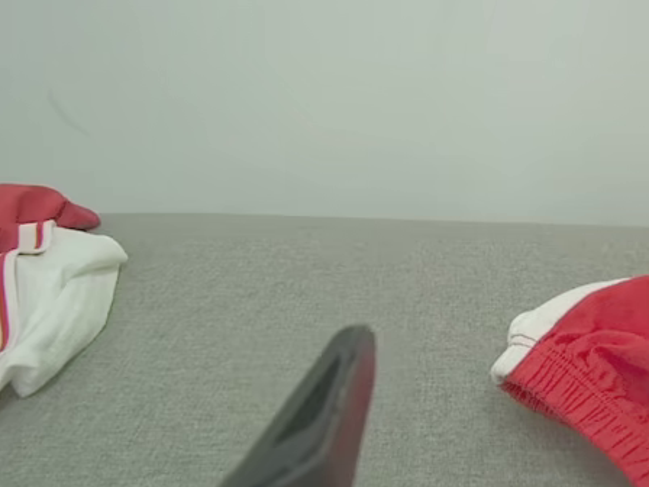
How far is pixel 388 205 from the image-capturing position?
642mm

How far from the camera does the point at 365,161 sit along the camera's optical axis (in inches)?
24.85

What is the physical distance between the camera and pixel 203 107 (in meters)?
0.641

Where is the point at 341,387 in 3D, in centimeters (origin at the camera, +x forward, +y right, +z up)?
(9.4, 0.2, -1.9)

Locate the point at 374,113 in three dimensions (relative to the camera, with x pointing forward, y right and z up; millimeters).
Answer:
(615, 45, 108)

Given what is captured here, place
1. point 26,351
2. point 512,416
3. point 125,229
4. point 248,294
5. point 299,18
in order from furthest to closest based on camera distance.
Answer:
point 299,18 → point 125,229 → point 248,294 → point 26,351 → point 512,416

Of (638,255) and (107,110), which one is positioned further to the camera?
(107,110)

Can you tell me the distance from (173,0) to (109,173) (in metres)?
0.158

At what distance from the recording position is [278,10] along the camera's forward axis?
0.600 metres

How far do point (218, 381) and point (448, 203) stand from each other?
0.370 meters

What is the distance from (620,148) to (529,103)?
9.0 centimetres

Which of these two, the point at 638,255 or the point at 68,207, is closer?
the point at 638,255

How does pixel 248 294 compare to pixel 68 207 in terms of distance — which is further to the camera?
pixel 68 207

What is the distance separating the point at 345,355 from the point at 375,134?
1.748ft

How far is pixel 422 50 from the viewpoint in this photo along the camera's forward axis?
587 mm

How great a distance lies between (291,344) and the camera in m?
0.328

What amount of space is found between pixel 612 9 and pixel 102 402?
1.544ft

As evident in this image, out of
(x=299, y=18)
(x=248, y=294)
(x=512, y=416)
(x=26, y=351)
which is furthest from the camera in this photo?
(x=299, y=18)

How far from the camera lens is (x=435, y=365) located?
29.7 cm

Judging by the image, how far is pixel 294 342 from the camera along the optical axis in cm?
32.8

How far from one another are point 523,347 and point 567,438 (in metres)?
0.039

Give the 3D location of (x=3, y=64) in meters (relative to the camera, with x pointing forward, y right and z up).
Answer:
(0.657, -0.248, 0.140)

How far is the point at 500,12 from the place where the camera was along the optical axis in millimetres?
566
